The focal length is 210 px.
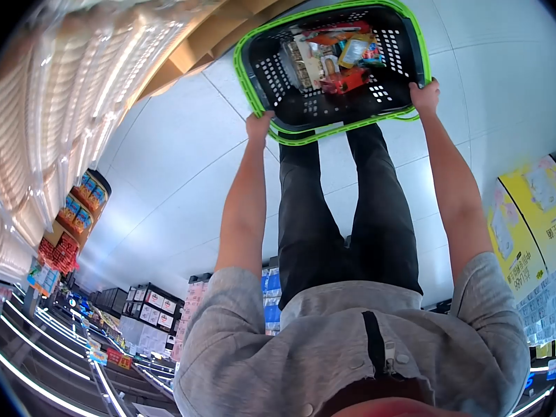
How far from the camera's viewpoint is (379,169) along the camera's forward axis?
1.921ft

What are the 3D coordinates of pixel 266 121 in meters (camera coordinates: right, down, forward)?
(-0.032, -0.220, 0.510)

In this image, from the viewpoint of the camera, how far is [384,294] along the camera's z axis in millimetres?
388

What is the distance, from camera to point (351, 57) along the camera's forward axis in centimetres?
62.7

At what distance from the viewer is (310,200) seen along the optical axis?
61.1 cm

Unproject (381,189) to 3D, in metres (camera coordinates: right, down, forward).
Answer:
(0.290, -0.056, 0.552)

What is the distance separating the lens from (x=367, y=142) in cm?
65.7

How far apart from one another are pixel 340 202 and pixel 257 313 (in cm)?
114.9

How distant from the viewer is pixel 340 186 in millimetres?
1251

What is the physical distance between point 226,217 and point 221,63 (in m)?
0.863

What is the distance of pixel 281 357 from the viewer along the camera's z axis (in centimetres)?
18.5

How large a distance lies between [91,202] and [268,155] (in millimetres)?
1532

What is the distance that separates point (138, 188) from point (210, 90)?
113.1cm

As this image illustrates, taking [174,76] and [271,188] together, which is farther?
[271,188]

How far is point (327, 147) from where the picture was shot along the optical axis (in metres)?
1.105

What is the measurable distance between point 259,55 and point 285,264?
64.1cm

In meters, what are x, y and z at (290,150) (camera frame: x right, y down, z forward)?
(0.045, -0.214, 0.773)

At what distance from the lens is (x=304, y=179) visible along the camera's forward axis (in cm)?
66.2

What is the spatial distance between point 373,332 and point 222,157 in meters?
1.273
